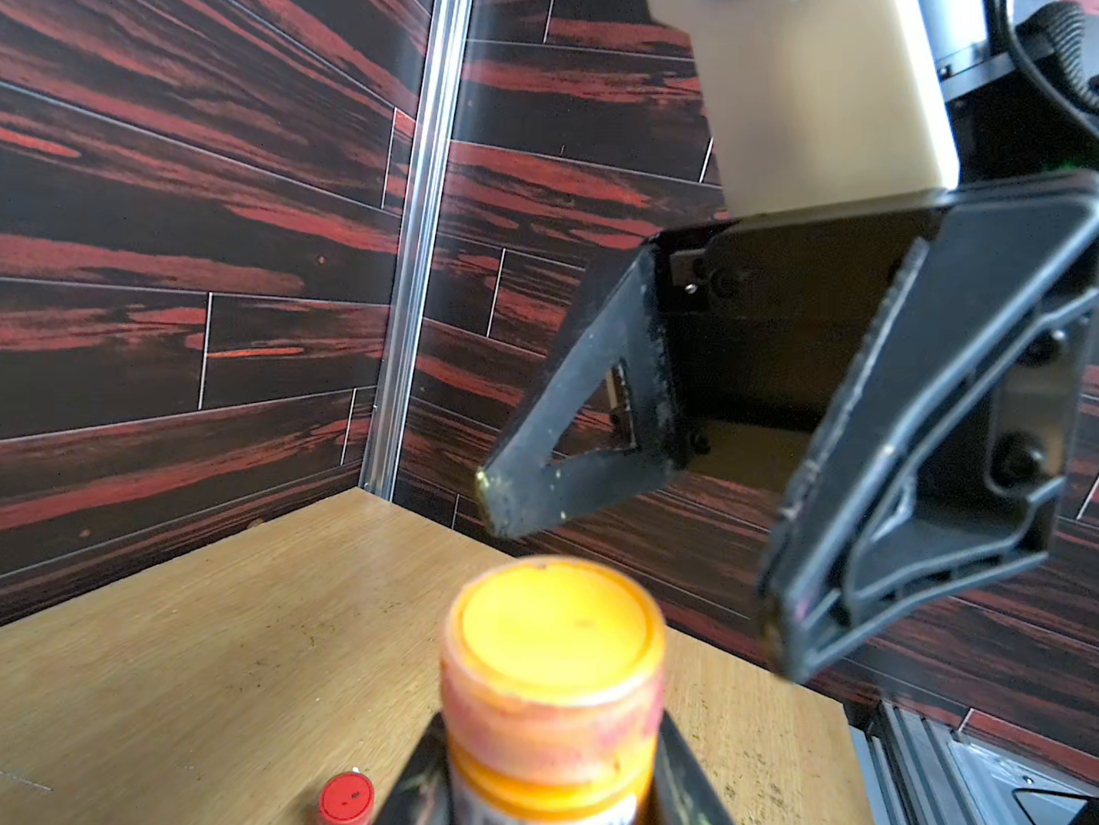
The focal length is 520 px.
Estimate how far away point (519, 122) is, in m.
0.641
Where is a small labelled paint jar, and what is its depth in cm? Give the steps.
Position in the image: (555, 630)
Edges: (446, 725), (658, 725)
Apparent size = 658 - 446 = 212 px
Real size ≈ 2.8 cm
Depth = focal length · real size / apparent size = 520 · 2.8 / 212 = 6.9 cm
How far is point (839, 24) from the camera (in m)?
0.098
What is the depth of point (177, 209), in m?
0.426
